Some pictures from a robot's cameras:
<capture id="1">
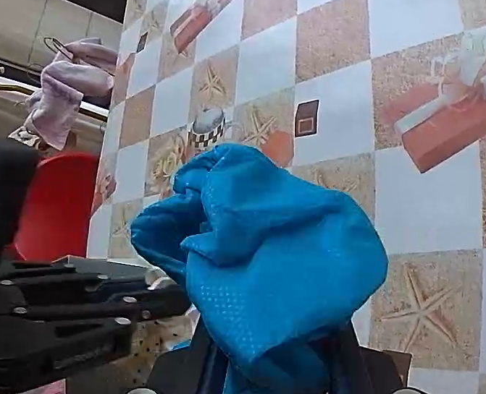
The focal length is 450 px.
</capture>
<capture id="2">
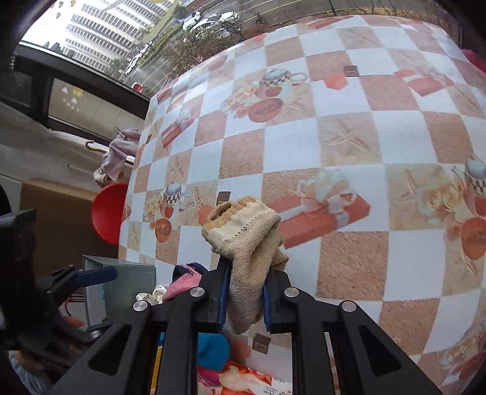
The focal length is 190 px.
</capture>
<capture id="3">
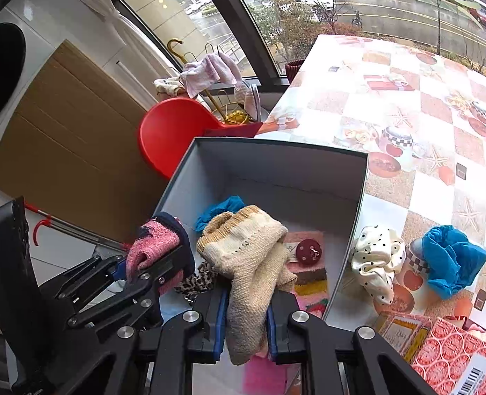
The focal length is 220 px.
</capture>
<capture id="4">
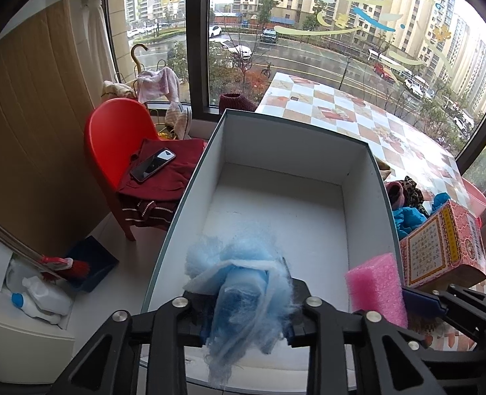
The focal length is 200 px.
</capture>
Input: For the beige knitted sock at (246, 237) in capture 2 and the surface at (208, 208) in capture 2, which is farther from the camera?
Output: surface at (208, 208) in capture 2
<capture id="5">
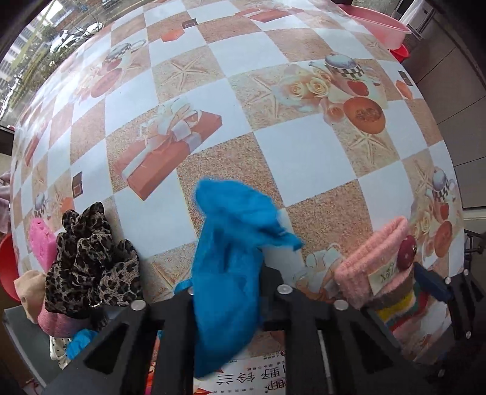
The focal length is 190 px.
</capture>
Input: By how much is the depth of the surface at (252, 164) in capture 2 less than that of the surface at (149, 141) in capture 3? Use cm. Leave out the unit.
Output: 42.9
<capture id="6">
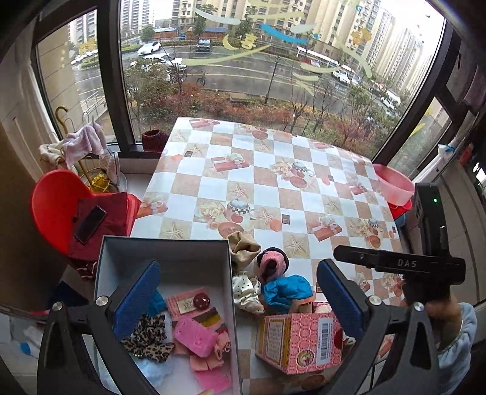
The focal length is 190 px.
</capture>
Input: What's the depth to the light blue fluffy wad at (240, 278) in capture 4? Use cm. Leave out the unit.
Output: 7.7
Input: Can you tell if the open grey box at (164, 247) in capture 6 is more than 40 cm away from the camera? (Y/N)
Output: N
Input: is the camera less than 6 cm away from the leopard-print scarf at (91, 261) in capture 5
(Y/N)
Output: N
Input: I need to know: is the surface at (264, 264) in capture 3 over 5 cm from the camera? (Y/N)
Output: Y
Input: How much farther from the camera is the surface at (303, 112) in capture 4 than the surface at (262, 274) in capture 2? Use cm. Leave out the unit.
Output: 36.9
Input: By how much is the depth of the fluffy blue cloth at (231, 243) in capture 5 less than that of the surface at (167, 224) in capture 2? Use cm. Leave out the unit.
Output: 20.1
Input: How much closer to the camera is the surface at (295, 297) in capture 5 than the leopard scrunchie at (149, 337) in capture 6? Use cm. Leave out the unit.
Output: 14.7
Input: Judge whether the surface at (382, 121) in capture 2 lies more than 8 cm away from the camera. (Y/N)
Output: Y
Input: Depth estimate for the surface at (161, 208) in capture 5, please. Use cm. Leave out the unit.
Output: 13.7
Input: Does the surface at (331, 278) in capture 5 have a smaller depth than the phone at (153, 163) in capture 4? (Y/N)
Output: Y
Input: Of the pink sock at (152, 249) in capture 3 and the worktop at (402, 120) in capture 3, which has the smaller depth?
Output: pink sock
